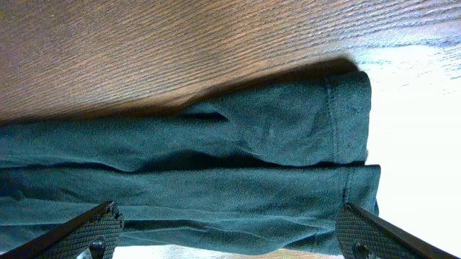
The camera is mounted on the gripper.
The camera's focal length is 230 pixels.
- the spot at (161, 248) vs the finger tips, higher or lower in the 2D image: lower
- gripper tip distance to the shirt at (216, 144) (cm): 10
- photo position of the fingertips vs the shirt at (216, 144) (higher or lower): lower
